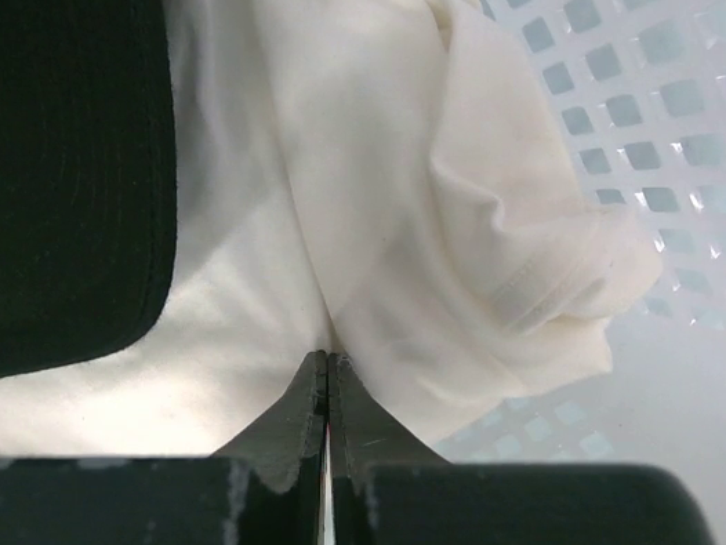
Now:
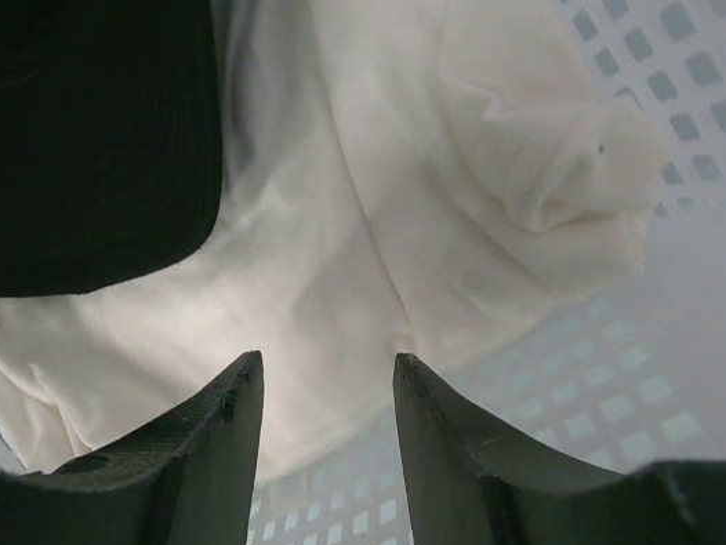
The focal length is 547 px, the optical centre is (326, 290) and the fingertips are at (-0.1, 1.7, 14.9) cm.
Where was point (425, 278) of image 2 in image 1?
[390, 370]
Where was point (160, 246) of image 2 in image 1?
[63, 339]
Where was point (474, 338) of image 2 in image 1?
[432, 425]
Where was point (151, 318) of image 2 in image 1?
[43, 411]
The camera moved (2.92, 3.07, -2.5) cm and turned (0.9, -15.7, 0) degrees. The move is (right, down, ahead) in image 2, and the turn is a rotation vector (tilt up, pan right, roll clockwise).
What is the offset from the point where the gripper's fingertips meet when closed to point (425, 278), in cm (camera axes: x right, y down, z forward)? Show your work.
Same point in image 1: (390, 370)
Lens distortion: small
Corrected for the turn = (390, 370) rotated by (-0.9, 15.7, 0) degrees = (552, 385)
Parallax in x = 552 − 425 = 127 px
Pixels from centre = 552 − 326 = 226 px
Depth = (focal length × move right − pixels from centre × move ahead) / parallax = (547 × 2.92 − 226 × (-2.5)) / 127 = (1597.24 − (-565)) / 127 = 2162.24 / 127 = 17.0 cm
Right of the camera = (x − centre x) × depth / focal length = (425 − 326) × 17.0 / 547 = 3.1 cm
Down from the camera = (y − centre y) × depth / focal length = (278 − 290) × 17.0 / 547 = -0.4 cm
Offset = (right, down, depth) − fingertips = (3.1, -0.4, 17.0) − (-0.1, 1.7, 14.9) = (3.2, -2.1, 2.1) cm
Between the fingers? no
